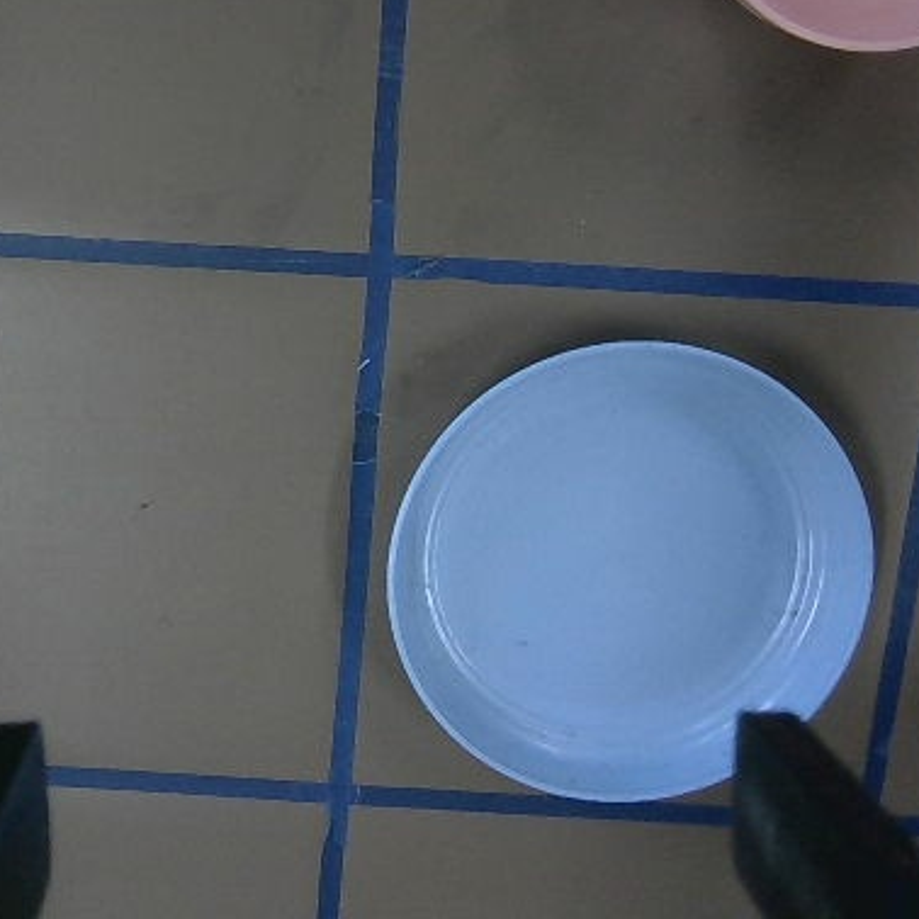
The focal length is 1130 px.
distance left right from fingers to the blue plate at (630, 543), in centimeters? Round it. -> 13 cm to the right.
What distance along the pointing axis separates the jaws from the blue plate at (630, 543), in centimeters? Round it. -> 32 cm.
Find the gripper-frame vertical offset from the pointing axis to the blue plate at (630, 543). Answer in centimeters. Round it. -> 7 cm down.
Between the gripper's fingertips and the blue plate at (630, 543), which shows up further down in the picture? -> The gripper's fingertips.
